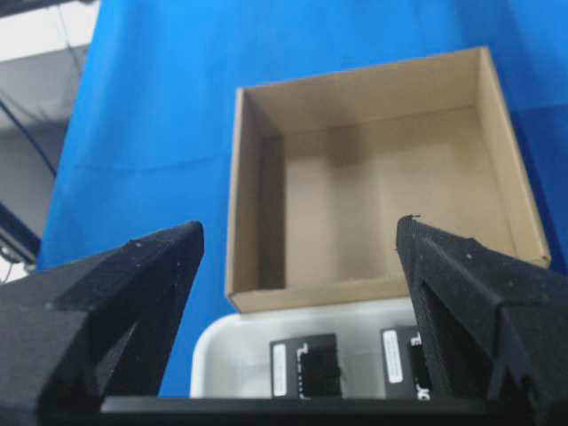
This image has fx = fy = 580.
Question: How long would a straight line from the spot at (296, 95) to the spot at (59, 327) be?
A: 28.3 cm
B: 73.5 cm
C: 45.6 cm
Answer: C

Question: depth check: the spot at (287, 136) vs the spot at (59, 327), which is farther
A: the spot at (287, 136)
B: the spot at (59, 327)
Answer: A

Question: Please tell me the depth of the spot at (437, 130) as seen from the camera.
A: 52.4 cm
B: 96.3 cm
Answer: A

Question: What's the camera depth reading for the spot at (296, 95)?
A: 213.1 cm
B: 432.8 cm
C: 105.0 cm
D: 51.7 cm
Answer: D

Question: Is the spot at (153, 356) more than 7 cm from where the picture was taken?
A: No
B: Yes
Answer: B

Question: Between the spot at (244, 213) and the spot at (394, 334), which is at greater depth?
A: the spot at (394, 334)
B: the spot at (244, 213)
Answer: B

